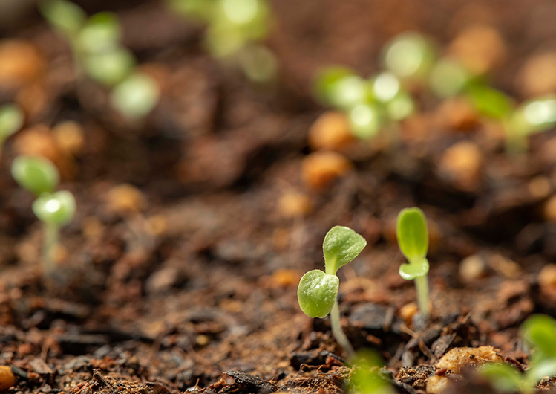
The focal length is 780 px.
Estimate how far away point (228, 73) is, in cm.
19.1
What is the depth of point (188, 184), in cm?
16.8
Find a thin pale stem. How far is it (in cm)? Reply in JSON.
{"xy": [339, 331], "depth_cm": 11.0}
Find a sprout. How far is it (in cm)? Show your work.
Pixel: (329, 282)
Edge pixels: (338, 342), (341, 226)
Span in pixels = sqrt((341 - 338)^2 + (342 - 226)^2) = 116 px
Actual span ≈ 1.6 cm
Distance from the camera = focal length * actual span / span in pixels = 780 * 1.6 / 116 = 10.8 cm
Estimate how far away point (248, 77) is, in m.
0.190
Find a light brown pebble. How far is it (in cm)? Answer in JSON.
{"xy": [324, 168], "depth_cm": 14.8}
